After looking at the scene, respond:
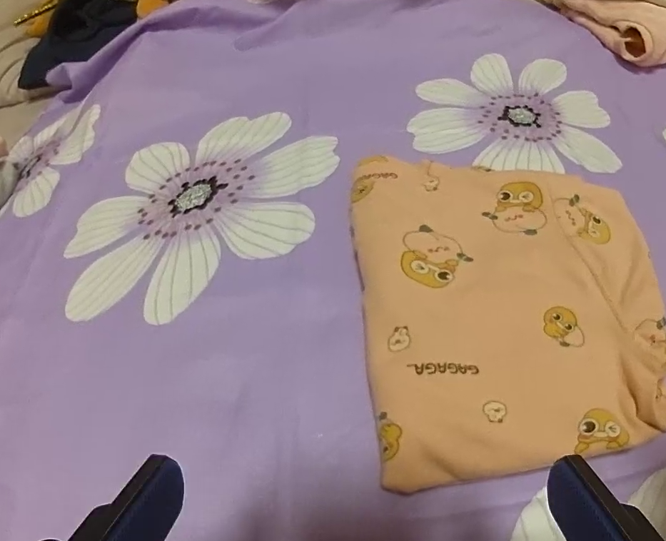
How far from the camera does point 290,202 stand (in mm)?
354

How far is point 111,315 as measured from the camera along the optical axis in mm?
293

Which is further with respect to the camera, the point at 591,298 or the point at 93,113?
the point at 93,113

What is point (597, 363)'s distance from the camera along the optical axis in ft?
0.698

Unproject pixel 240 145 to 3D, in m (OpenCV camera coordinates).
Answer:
(-0.091, -0.125, 0.418)

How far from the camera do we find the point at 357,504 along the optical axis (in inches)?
7.82

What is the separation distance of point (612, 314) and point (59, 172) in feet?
1.800

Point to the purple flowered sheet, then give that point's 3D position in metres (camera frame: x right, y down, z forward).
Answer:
[243,386], at (-0.053, 0.067, 0.248)

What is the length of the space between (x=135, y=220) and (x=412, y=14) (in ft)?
1.430

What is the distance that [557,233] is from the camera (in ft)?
0.916

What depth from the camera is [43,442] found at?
228 mm

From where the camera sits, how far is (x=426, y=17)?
51.5cm

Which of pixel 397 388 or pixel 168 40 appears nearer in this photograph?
pixel 397 388

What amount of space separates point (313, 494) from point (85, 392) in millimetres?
168

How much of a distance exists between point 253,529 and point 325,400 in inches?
3.30

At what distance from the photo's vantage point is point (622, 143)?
0.397 m

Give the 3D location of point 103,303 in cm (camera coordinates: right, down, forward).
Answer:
(-17.5, 2.0, 30.2)

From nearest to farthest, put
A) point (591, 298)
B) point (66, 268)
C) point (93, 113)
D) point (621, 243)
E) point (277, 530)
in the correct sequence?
1. point (277, 530)
2. point (591, 298)
3. point (621, 243)
4. point (66, 268)
5. point (93, 113)
